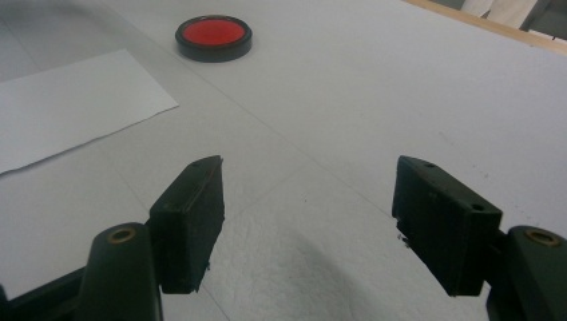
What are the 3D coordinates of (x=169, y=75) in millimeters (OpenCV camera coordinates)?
(-92, -69, 235)

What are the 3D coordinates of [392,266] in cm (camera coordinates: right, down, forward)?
(5.1, 5.0, 13.6)

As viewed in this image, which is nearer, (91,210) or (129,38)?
(91,210)

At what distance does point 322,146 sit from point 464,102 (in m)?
0.131

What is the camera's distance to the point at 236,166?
6.82 inches

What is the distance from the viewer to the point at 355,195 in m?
0.162

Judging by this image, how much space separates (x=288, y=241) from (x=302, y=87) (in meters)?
0.133

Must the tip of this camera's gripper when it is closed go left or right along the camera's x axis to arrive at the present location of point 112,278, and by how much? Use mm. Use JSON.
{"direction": "left", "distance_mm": 40}

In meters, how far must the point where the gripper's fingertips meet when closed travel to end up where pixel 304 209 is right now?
0.047

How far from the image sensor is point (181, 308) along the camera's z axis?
0.120 m

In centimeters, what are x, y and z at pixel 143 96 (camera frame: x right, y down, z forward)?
(-10.3, -4.7, 21.4)

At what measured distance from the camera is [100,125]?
7.55 inches

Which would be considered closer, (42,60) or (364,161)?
(364,161)

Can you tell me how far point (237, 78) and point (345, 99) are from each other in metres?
0.089

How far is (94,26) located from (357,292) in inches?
13.05

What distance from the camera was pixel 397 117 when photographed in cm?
21.3

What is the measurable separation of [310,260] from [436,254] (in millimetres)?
69

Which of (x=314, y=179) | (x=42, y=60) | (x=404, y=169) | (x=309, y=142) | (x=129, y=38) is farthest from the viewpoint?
(x=129, y=38)

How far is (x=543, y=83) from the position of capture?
253 mm

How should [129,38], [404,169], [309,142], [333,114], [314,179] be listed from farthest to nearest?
[129,38] > [333,114] > [309,142] > [314,179] > [404,169]

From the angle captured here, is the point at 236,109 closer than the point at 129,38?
Yes

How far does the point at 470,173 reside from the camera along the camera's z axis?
0.586ft

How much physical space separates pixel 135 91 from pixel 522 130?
0.286 m

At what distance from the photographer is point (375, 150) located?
0.617 ft

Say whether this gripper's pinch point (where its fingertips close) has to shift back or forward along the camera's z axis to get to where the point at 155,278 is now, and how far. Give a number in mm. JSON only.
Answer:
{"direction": "back", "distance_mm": 58}

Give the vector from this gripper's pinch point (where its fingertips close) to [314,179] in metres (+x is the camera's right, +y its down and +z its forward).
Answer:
(0.010, 0.005, 0.057)

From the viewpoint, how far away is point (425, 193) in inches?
3.18
